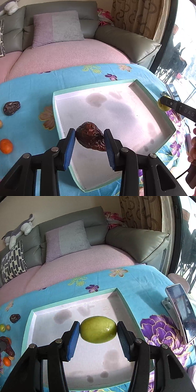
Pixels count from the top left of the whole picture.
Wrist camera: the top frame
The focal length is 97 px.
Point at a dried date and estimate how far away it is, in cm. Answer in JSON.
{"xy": [91, 139], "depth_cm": 10.4}
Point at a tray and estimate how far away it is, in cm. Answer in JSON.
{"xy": [170, 127], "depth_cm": 21.1}
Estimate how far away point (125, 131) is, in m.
0.215
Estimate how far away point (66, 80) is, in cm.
31.2
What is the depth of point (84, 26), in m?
0.703
